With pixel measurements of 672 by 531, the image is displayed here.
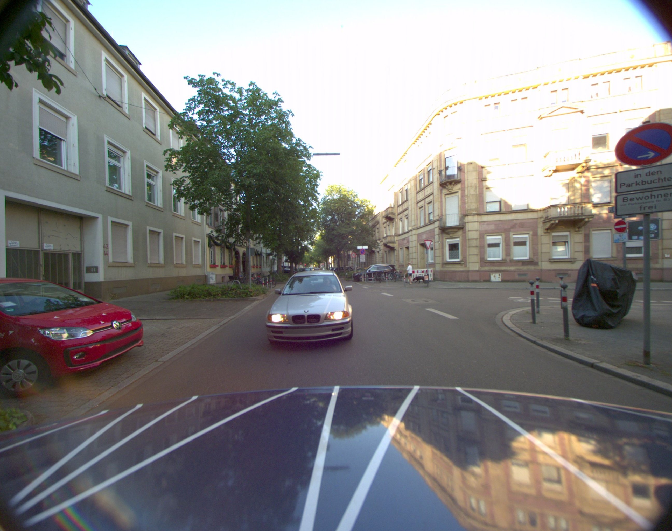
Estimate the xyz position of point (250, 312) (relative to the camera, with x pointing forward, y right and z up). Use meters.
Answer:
(9.11, -3.36, -1.72)

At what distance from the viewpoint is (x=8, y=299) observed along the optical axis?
3532mm

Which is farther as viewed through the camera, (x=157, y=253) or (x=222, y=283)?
(x=222, y=283)

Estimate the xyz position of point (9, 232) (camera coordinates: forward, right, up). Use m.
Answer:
(7.76, -10.79, 1.17)

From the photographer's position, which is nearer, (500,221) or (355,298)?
(355,298)

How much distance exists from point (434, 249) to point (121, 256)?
2113cm

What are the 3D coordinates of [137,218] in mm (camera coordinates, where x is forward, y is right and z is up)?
(12548, -10657, 2639)

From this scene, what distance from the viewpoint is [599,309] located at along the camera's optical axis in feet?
16.8

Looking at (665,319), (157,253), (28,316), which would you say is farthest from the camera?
(157,253)

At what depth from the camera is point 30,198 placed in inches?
308

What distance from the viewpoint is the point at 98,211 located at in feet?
33.7

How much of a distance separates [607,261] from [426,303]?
50.2ft

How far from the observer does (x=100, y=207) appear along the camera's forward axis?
410 inches

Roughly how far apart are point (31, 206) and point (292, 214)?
9.44 metres

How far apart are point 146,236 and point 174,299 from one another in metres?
4.78

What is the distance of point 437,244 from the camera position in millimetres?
19781

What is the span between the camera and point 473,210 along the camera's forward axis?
1761 cm

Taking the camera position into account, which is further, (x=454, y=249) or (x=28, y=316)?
(x=454, y=249)

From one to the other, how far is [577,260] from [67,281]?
28.4 metres

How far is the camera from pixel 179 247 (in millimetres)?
16678

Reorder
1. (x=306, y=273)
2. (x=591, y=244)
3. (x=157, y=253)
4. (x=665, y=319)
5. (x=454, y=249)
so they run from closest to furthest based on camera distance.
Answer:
(x=665, y=319) < (x=157, y=253) < (x=591, y=244) < (x=454, y=249) < (x=306, y=273)

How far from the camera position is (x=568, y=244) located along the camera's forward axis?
16320 millimetres

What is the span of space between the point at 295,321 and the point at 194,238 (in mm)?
18046
